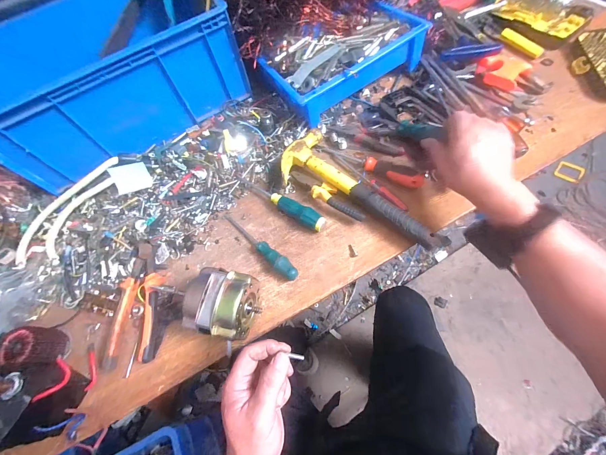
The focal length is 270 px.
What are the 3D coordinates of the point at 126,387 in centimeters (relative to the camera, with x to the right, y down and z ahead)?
(-25.7, 23.2, 39.0)

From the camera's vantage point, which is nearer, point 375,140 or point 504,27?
point 375,140

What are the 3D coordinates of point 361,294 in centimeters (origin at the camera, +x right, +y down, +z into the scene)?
(24.0, 27.4, 110.1)

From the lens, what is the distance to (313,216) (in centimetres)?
44.7

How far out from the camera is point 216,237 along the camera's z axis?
0.480 meters

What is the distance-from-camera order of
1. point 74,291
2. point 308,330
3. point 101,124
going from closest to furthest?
point 74,291 < point 101,124 < point 308,330

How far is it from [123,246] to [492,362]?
1.135 m

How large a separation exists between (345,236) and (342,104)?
312 mm

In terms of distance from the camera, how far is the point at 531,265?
12.44 inches

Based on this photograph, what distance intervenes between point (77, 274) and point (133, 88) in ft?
1.213

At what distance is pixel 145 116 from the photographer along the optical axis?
22.19 inches

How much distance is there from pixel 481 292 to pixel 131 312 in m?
1.142

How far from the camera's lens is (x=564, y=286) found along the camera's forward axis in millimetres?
288

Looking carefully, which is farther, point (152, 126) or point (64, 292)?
point (152, 126)

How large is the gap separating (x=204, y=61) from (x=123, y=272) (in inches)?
16.52

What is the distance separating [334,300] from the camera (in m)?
1.103

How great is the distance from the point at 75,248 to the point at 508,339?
1259mm

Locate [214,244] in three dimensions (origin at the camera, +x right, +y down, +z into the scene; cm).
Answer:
(-15.6, 2.9, 47.4)

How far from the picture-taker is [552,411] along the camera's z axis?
826mm

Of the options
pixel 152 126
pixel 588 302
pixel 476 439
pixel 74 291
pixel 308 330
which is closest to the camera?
pixel 588 302

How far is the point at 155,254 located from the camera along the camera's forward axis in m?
0.465

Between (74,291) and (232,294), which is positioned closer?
(232,294)

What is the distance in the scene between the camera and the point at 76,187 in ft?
1.744
